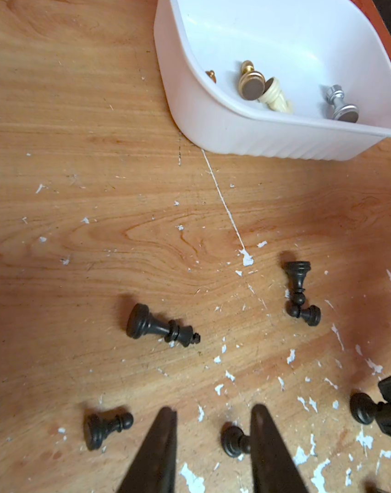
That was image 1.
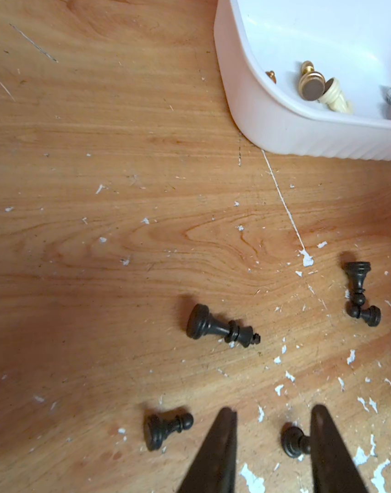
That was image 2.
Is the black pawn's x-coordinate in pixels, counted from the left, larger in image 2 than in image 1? yes
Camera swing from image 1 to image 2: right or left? left
